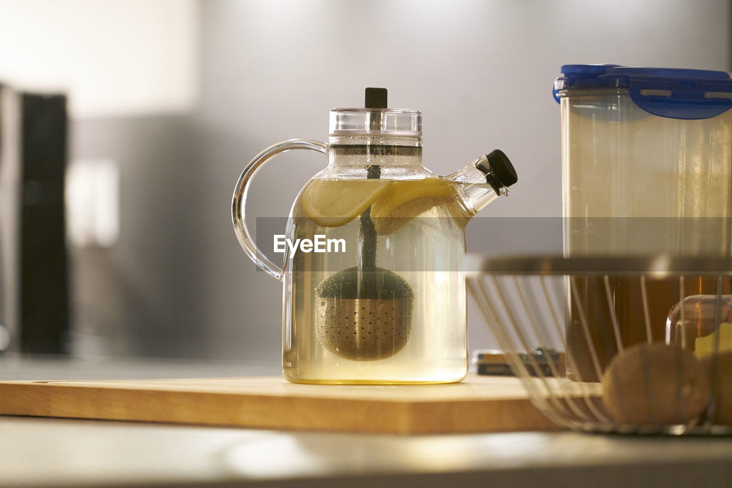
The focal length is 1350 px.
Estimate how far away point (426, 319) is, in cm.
92.4
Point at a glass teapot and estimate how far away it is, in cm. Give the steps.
Pixel: (375, 253)
Opposite edges: (361, 383), (386, 91)
Apparent size = sqrt((386 - 361)^2 + (383 - 91)^2) = 293 px
Physical size: about 20.2 cm
Depth = focal length * physical size / apparent size = 1350 * 20.2 / 293 = 93.1 cm
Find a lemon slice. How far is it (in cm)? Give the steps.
Pixel: (339, 200)
Opposite edges: (302, 208), (388, 184)
Apparent size = sqrt((388 - 302)^2 + (208 - 184)^2) = 89 px
Physical size: about 6.1 cm
Depth = focal length * physical size / apparent size = 1350 * 6.1 / 89 = 92.5 cm
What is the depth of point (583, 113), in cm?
95.2
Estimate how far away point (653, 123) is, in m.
0.94
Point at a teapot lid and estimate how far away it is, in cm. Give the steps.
Pixel: (376, 119)
Opposite edges: (330, 118), (421, 119)
Apparent size = sqrt((421 - 330)^2 + (119 - 118)^2) = 91 px
Physical size: about 6.4 cm
Depth = focal length * physical size / apparent size = 1350 * 6.4 / 91 = 94.9 cm
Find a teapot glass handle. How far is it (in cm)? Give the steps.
Pixel: (243, 198)
Opposite edges: (247, 255), (281, 142)
Apparent size = sqrt((281 - 247)^2 + (255 - 142)^2) = 118 px
Physical size: about 8.7 cm
Depth = focal length * physical size / apparent size = 1350 * 8.7 / 118 = 99.5 cm
